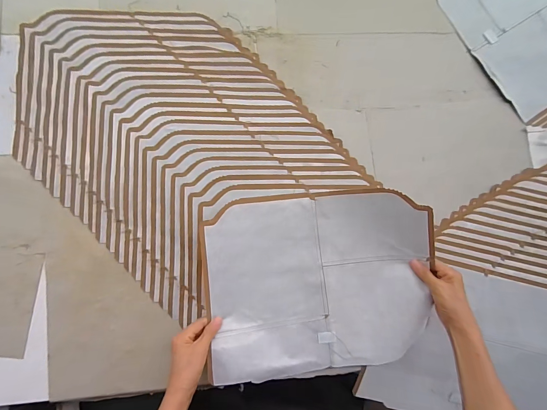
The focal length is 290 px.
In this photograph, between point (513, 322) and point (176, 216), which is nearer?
point (176, 216)

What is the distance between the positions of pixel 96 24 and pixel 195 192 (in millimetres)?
415

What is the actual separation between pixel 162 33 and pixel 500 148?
0.78m

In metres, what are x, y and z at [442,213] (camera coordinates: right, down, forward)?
(0.367, 0.018, 0.622)

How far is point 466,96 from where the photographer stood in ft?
2.15

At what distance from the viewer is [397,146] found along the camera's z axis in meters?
0.63

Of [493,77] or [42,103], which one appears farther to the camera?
[493,77]

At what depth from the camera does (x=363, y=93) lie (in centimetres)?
62.1

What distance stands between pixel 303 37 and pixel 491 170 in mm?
513

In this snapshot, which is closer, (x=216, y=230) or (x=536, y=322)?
(x=216, y=230)

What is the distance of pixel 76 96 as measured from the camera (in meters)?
0.56

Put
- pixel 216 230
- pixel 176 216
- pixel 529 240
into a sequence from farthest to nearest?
pixel 529 240 → pixel 176 216 → pixel 216 230

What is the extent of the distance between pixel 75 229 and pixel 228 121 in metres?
0.36

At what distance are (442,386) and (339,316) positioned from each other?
0.30 meters

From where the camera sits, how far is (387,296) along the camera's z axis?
51.4cm

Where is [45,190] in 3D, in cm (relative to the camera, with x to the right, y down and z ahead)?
(-44.1, -2.8, 55.0)

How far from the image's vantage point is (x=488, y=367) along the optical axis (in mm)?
409

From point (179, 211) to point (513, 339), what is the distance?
2.456 feet

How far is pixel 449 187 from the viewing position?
0.63 meters

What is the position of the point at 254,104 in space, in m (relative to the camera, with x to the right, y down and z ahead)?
(-0.040, -0.210, 0.592)

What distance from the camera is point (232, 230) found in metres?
0.51

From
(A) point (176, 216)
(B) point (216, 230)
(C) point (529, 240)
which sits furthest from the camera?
(C) point (529, 240)

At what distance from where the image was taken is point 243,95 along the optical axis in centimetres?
59.2
